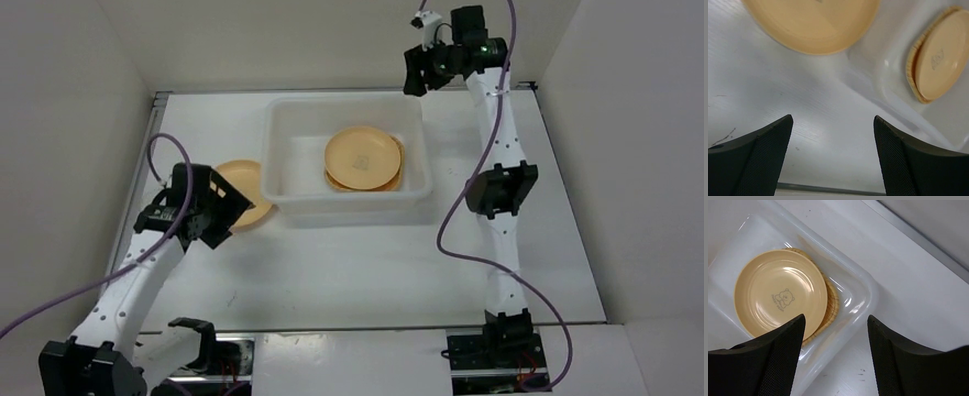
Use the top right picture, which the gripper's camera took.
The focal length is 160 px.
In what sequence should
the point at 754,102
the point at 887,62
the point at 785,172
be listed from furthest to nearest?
1. the point at 785,172
2. the point at 754,102
3. the point at 887,62

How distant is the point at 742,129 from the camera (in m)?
0.245

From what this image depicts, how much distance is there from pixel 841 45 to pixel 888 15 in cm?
11.5

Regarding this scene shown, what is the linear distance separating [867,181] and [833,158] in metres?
0.188

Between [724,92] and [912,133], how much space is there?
50.2cm

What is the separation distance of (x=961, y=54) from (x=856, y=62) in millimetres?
302

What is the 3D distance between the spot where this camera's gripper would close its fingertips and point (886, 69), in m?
0.080

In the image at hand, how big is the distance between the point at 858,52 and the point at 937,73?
8.99 inches

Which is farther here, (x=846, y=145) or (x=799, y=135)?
(x=846, y=145)

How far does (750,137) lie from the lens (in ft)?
0.297

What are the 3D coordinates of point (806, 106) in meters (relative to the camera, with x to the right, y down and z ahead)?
(-0.056, 0.012, 0.284)

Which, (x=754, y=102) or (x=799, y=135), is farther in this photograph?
(x=799, y=135)

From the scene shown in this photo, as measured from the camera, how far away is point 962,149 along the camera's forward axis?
398mm

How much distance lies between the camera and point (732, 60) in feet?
0.672

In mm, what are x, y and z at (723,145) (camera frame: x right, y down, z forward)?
(-57, 22, 78)

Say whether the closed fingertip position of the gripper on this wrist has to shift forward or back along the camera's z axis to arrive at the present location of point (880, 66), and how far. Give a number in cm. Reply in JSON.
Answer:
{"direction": "forward", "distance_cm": 2.3}

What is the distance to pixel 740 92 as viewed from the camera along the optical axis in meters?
0.224

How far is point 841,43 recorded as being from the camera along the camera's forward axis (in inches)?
10.06

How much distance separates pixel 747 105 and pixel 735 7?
0.417ft

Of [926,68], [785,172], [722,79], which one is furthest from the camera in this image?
[926,68]

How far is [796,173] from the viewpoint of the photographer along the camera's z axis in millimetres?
335

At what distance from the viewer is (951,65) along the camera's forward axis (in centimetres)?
40.4

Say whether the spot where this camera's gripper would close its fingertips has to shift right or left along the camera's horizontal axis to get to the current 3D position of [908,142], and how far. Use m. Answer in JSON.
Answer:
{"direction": "right", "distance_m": 0.043}

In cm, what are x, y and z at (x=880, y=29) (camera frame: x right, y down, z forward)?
(7.7, -13.0, 29.5)

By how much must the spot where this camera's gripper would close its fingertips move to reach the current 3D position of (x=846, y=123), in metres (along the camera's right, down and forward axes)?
(0.024, 0.034, 0.198)

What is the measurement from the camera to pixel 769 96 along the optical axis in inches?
9.67

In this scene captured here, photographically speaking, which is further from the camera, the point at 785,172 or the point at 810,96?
the point at 785,172
